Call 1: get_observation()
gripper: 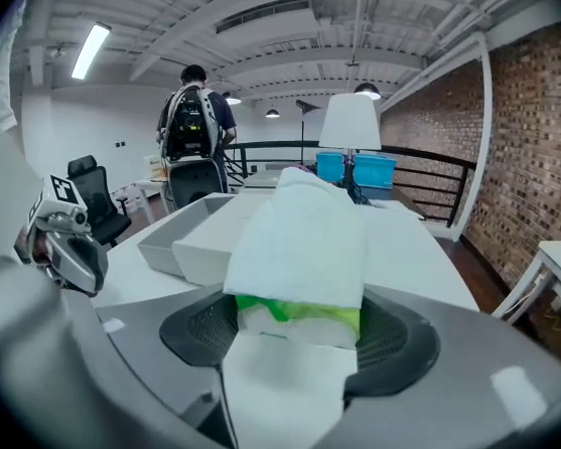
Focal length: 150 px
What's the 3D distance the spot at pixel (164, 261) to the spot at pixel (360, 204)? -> As the crow flies, the spot at pixel (164, 261) to the spot at pixel (360, 204) is 54.8 centimetres.
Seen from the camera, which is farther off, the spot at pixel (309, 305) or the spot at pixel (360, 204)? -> Of the spot at pixel (309, 305) and the spot at pixel (360, 204), the one farther from the camera is the spot at pixel (360, 204).
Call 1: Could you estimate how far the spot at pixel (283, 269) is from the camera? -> Relative to the camera, the spot at pixel (283, 269) sits at a depth of 7.2 centimetres.
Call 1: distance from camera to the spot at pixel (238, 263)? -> The z-distance from the camera to the spot at pixel (238, 263) is 7.7 centimetres.
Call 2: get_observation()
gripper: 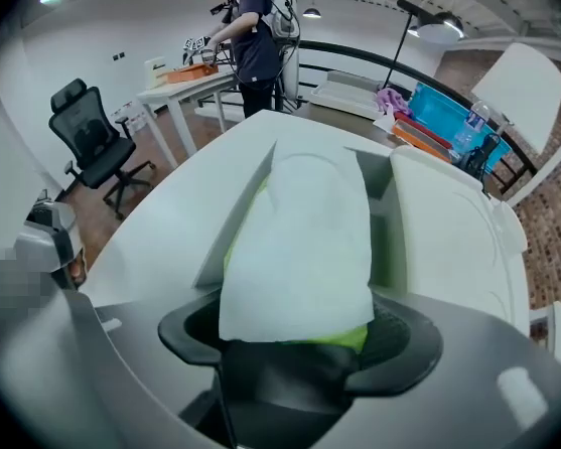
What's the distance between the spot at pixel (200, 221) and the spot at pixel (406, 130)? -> As the crow flies, the spot at pixel (200, 221) to the spot at pixel (406, 130) is 49.0 centimetres.
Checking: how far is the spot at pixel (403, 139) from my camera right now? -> Seen from the camera, the spot at pixel (403, 139) lies at a depth of 28.2 centimetres.
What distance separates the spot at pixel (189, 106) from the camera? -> The camera sees the spot at pixel (189, 106) at a depth of 213.4 centimetres.
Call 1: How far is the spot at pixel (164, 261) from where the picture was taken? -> In camera coordinates, the spot at pixel (164, 261) has a depth of 22.3 centimetres.
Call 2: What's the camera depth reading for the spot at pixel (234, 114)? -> By my estimate, the spot at pixel (234, 114) is 163.1 centimetres from the camera.
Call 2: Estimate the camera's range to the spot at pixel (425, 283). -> The z-distance from the camera to the spot at pixel (425, 283) is 6.0 centimetres.
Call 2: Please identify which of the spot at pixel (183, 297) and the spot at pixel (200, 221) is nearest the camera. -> In the depth comparison of the spot at pixel (183, 297) and the spot at pixel (200, 221), the closer one is the spot at pixel (183, 297).
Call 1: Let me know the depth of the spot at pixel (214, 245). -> Seen from the camera, the spot at pixel (214, 245) lies at a depth of 18.5 centimetres.
